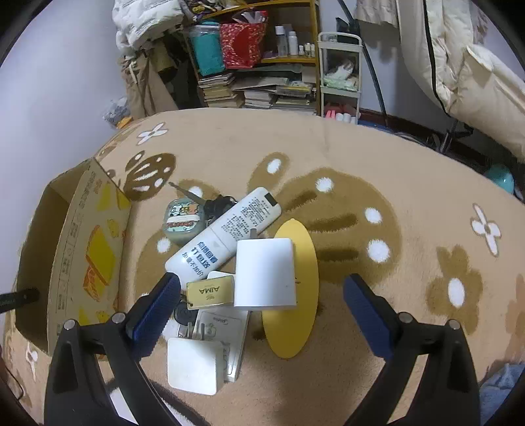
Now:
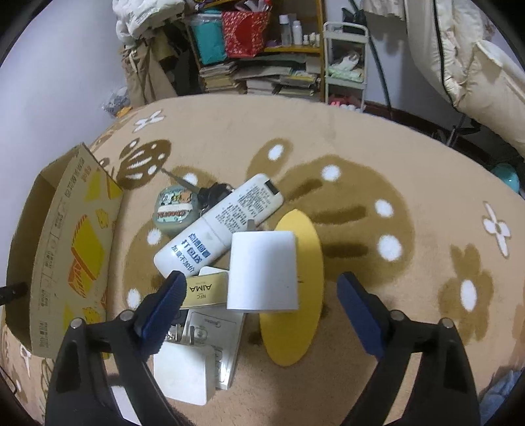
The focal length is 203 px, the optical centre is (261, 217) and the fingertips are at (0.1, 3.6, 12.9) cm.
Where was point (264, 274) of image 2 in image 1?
[266, 276]
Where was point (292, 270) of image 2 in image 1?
[291, 272]
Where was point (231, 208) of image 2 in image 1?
[235, 219]
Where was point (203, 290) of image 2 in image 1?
[212, 292]
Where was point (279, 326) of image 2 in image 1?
[280, 323]
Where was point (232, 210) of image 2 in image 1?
[236, 220]
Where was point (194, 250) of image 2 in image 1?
[203, 257]
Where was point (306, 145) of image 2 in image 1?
[302, 158]
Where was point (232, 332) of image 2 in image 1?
[238, 328]
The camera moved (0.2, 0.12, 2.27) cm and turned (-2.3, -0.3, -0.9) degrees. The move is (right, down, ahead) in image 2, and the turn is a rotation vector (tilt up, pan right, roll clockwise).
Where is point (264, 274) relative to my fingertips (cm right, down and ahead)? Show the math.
Same point in image 1: (266, 276)
Lens distortion: small
Corrected for the turn = (266, 276) rotated by (2.3, 0.3, 0.9) degrees = (266, 267)
Shift in y = 267 − 274 = -7 px, too small to triangulate
Depth by eye ≈ 13.6 cm
Right of the camera = (x − centre x) × depth ÷ focal length = (264 − 261) × 13.6 ÷ 203 = 0.2 cm
Down from the camera = (y − centre y) × depth ÷ focal length = (274 − 217) × 13.6 ÷ 203 = 3.8 cm
From the fingertips = (right, down, depth) − fingertips = (0.2, 3.8, 13.6) − (0.1, 3.6, 12.9) = (0.1, 0.2, 0.7) cm
If I closed now, would that point be between the fingertips? maybe
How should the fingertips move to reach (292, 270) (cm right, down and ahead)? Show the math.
Same point in image 1: (291, 272)
Lens distortion: small
Corrected for the turn = (291, 272) rotated by (2.3, 0.3, 0.9) degrees = (291, 264)
Shift in y = 264 − 270 = -6 px, too small to triangulate
Depth by eye ≈ 13.7 cm
Right of the camera ≈ 2.2 cm
Down from the camera ≈ 3.7 cm
From the fingertips = (right, down, depth) − fingertips = (2.2, 3.7, 13.7) − (0.1, 3.6, 12.9) = (2.1, 0.1, 0.8) cm
If I closed now, would that point be between the fingertips? maybe
